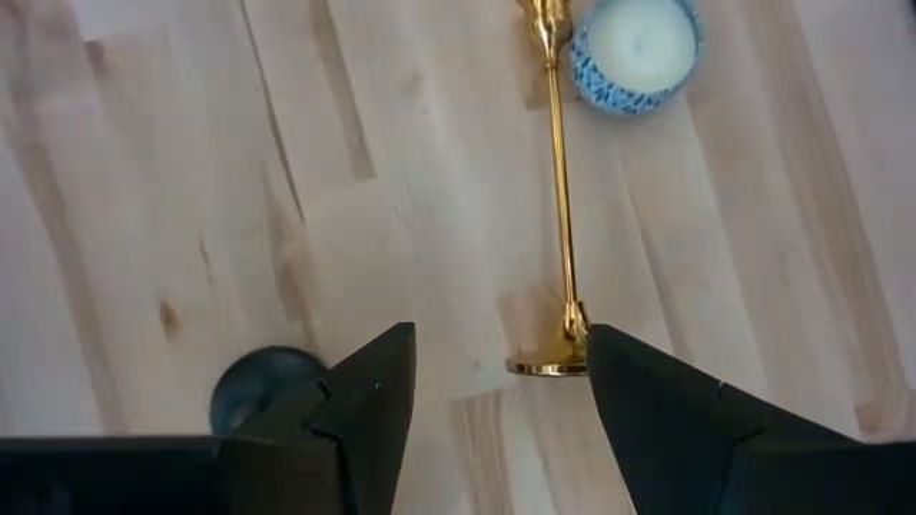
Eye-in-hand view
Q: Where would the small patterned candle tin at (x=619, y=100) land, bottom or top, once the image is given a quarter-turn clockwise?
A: bottom
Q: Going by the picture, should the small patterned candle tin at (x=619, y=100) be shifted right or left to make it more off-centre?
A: right
